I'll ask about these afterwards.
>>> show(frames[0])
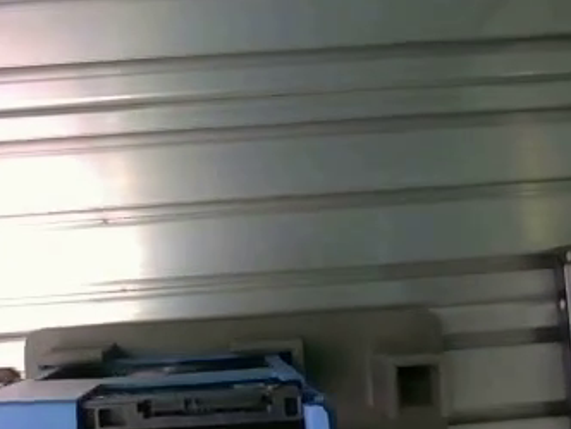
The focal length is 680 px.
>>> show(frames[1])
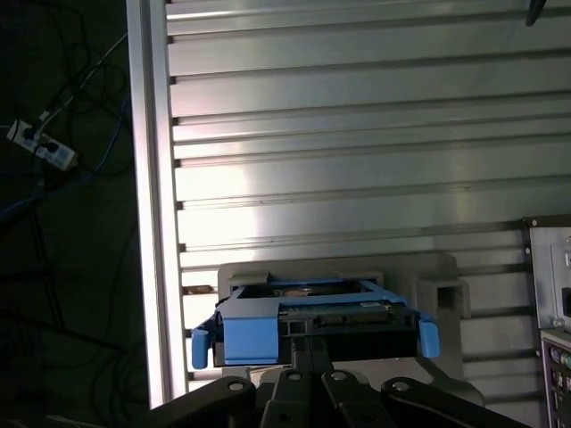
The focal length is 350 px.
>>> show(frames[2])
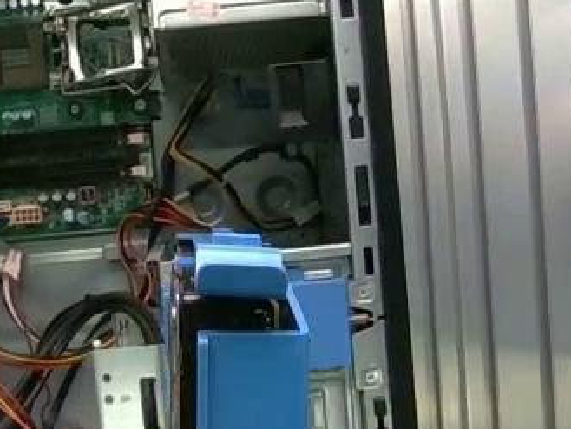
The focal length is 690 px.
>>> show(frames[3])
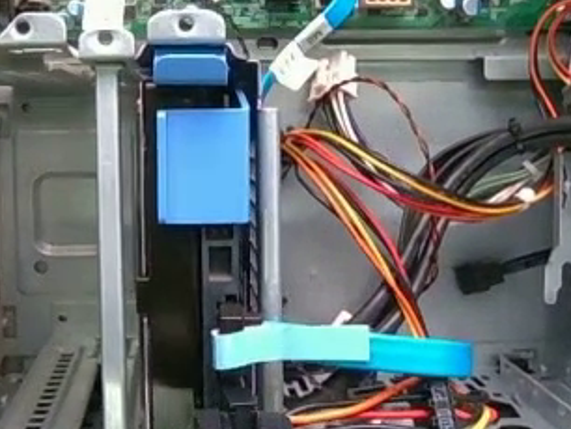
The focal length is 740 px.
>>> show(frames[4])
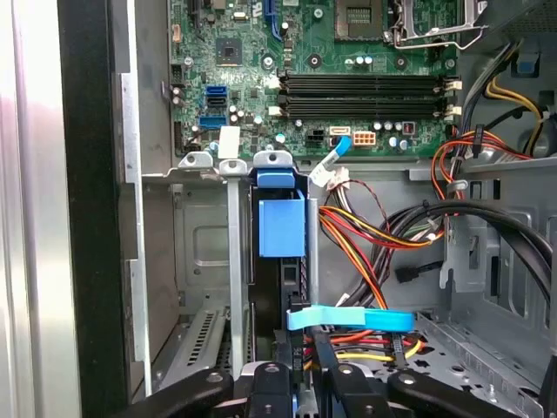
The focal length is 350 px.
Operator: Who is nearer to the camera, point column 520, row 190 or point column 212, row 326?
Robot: Point column 520, row 190
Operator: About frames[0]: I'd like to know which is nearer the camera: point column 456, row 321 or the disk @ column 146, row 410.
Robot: The disk @ column 146, row 410
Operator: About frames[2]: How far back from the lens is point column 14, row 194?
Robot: 42.7 centimetres
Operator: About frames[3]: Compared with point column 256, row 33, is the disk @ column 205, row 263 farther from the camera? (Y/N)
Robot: N
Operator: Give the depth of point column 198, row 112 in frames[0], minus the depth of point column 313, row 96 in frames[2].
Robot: 4.9 centimetres
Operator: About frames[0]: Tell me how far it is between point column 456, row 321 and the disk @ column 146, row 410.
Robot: 21.5 centimetres
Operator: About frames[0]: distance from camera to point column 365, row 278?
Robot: 36.6 centimetres
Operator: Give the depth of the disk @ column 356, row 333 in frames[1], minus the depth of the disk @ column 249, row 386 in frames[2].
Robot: 5.0 centimetres
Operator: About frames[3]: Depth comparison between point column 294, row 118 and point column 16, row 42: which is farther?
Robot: Point column 294, row 118
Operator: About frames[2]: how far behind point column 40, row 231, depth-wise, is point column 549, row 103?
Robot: 7.1 centimetres
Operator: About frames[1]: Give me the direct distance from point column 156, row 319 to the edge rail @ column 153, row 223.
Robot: 8.8 centimetres
